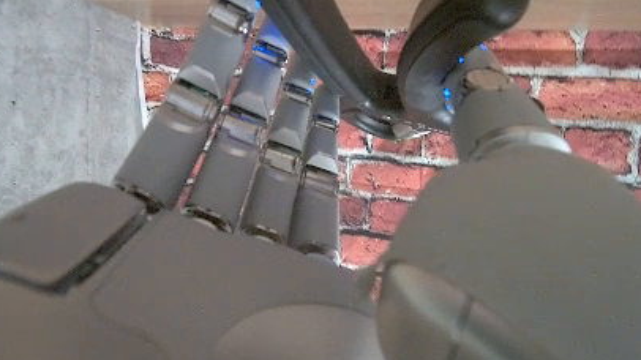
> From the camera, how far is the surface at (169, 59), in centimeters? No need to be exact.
67 cm
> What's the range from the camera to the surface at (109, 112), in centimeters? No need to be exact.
57 cm
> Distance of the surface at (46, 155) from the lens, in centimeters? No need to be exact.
47 cm
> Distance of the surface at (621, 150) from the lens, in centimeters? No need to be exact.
55 cm
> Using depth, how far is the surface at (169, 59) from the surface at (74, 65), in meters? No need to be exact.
0.20 m
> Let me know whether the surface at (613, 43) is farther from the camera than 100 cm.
no
